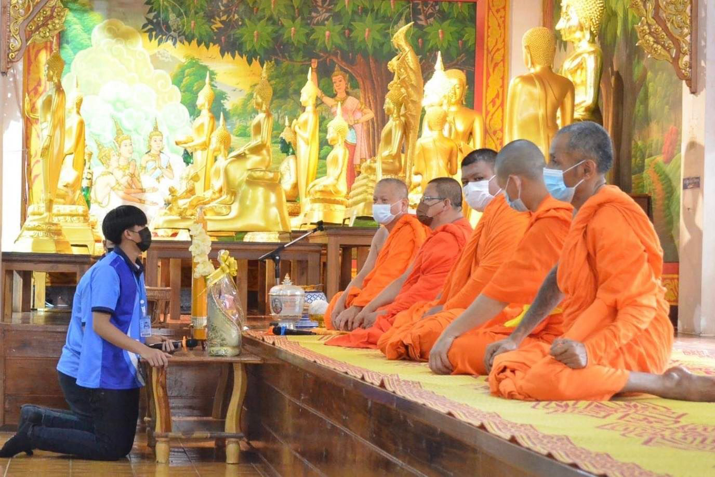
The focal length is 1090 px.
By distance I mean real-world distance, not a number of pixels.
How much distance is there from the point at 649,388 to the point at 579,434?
0.71 metres

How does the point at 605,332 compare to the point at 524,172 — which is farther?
the point at 524,172

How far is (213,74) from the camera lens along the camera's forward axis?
39.1 feet

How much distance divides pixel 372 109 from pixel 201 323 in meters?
6.98

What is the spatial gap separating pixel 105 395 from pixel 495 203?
1.87 metres

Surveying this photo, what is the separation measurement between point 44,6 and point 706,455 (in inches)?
248

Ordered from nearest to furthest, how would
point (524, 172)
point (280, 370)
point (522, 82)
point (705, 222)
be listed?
point (524, 172)
point (280, 370)
point (705, 222)
point (522, 82)

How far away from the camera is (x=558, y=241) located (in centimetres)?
363

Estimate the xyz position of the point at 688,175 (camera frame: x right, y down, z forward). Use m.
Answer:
(2.39, -0.45, 7.86)

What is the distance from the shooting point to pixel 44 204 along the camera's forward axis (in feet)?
29.5

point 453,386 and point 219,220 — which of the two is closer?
point 453,386

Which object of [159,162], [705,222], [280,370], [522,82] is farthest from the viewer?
[159,162]

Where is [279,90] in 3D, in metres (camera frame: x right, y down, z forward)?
(-0.86, -1.63, 12.03)

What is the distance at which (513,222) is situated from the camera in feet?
13.3

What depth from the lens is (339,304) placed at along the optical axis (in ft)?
19.7

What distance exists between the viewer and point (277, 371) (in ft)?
15.5

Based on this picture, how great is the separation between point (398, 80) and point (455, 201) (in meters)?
4.78

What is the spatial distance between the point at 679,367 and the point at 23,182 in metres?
9.36

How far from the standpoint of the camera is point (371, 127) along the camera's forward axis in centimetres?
1222

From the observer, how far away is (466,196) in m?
4.61

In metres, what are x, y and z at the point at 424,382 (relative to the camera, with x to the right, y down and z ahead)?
(0.21, 0.45, 3.43)

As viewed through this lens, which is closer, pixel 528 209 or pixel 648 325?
pixel 648 325

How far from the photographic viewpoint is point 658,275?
10.5 feet
